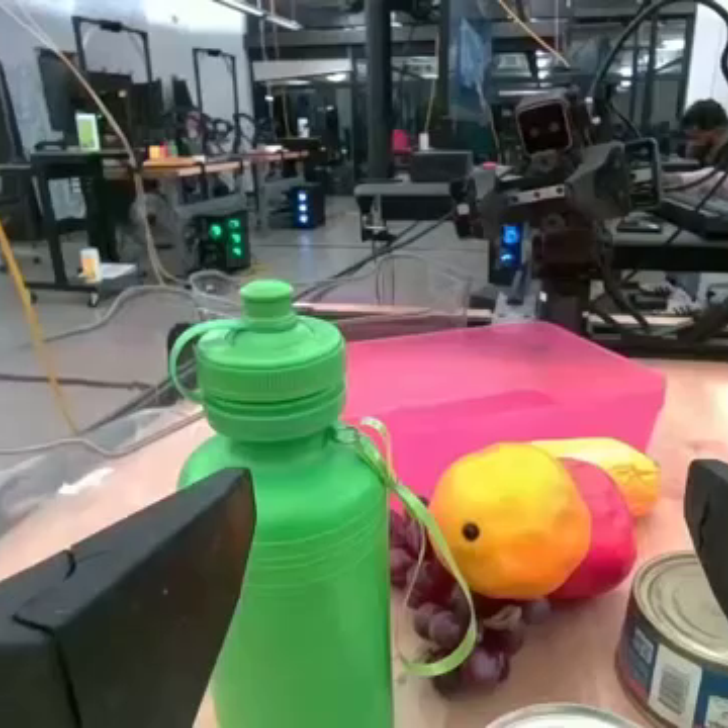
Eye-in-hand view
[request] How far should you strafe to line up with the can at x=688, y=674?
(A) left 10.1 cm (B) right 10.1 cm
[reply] B
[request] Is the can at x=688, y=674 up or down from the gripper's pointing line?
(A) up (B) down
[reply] B
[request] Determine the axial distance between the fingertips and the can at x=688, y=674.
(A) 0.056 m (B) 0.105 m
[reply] B
